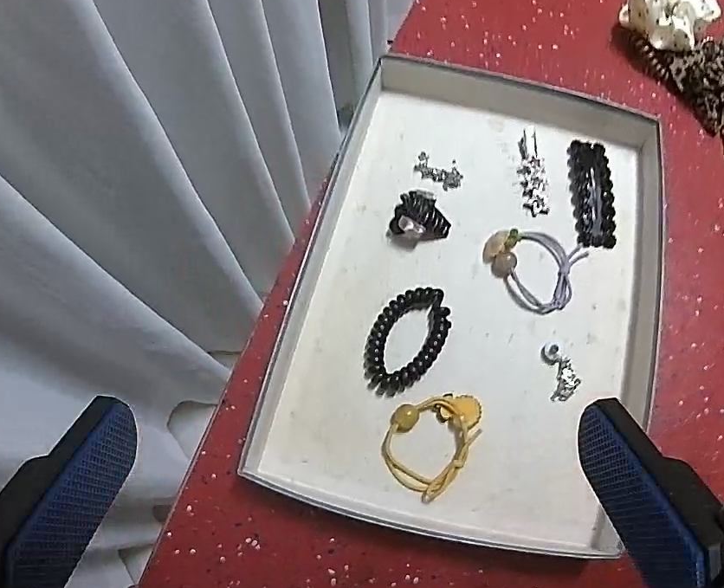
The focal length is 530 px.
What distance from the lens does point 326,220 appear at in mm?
312

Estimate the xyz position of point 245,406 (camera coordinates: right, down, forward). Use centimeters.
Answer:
(-6.8, 6.7, 30.3)

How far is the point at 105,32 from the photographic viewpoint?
28.2 cm

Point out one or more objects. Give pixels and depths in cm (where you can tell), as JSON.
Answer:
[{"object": "black spiral hair tie", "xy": [408, 341]}, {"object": "small silver charm", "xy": [561, 373], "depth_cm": 29.4}, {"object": "purple hair tie", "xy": [533, 268]}, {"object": "cream scrunchie", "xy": [668, 8], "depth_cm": 34.8}, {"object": "yellow hair tie", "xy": [431, 441]}, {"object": "black snap clip", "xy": [591, 194], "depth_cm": 32.5}]

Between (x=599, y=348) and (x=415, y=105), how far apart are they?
0.210 metres

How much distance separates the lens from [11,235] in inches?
11.86

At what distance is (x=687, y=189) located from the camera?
13.20 inches

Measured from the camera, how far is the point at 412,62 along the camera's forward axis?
0.343 meters

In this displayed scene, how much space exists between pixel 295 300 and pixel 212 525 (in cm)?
14.1

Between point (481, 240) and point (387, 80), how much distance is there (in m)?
0.139

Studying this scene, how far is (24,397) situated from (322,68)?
1.735 feet

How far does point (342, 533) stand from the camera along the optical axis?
276mm

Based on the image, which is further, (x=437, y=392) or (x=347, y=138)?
(x=347, y=138)

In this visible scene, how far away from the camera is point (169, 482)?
652 mm

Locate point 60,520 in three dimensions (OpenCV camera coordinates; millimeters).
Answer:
(-51, 40, 75)

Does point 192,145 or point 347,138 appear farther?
point 192,145

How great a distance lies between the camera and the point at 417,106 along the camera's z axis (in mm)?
364
